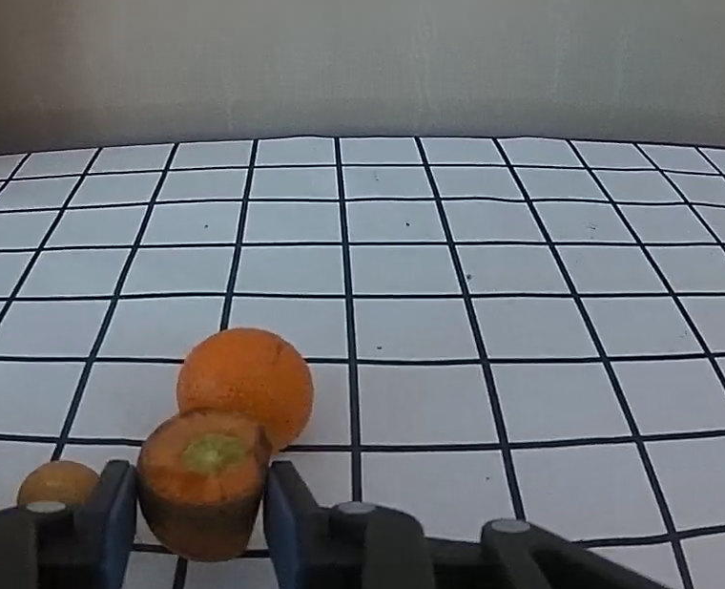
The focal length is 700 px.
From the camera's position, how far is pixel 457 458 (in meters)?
0.21

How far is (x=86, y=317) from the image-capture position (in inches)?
10.52

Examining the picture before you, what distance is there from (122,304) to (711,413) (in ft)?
0.76

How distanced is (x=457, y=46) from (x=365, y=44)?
56 mm

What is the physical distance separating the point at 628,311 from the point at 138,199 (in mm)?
240

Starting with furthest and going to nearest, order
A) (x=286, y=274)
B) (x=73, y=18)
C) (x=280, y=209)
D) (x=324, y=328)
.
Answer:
(x=73, y=18) > (x=280, y=209) > (x=286, y=274) > (x=324, y=328)

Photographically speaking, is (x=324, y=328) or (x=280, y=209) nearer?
(x=324, y=328)

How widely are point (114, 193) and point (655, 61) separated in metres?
0.35

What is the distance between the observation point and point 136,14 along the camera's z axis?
0.39m

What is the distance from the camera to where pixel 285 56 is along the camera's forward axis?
412 mm

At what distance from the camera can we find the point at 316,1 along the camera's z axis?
1.297 ft

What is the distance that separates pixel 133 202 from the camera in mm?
346

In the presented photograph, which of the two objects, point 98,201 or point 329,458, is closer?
point 329,458

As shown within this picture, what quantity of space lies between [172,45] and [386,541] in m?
0.38

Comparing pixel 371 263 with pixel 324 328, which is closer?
pixel 324 328

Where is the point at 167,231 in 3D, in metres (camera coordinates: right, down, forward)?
(-0.090, -0.030, 0.322)

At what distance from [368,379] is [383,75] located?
24.1cm

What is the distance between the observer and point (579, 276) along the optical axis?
30.0 centimetres

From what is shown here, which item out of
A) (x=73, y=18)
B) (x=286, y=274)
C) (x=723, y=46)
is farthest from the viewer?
(x=723, y=46)

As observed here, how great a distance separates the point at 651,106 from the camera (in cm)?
44.0

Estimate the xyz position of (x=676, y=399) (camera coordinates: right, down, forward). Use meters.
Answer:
(0.115, 0.036, 0.239)

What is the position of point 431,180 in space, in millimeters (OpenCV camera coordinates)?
(37, -59, 370)

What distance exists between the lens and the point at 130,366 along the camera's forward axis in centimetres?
24.5
